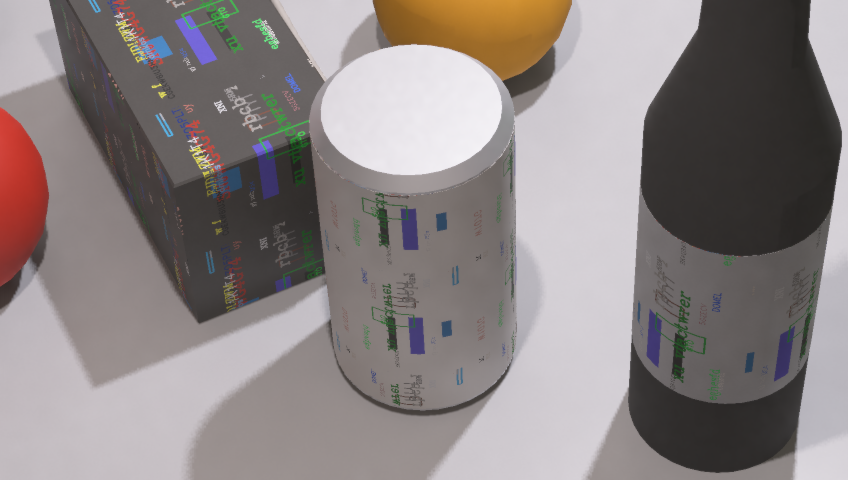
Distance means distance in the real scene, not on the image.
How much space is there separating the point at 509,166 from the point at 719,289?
7.9 centimetres

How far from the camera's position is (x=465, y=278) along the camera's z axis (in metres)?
0.710

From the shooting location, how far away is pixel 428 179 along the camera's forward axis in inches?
26.47

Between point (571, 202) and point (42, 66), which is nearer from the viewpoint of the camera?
point (571, 202)

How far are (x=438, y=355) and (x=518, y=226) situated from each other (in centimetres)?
9.9

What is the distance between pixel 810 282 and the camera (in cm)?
68.1

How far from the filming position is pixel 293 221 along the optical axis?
0.777m

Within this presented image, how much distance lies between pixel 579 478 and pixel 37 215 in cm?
21.6

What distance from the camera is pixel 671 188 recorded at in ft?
2.124

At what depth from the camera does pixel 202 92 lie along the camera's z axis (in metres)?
0.765

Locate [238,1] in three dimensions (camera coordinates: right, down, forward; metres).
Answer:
(-0.068, -0.088, 0.795)

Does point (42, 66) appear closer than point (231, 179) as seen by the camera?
No

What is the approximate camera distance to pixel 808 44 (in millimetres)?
626

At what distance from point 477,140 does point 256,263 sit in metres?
0.135

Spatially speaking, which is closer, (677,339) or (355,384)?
(677,339)

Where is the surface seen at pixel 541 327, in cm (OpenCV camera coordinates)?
(4.3, 3.2, 78.6)

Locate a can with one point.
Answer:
(418,223)

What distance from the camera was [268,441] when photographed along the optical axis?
2.486ft
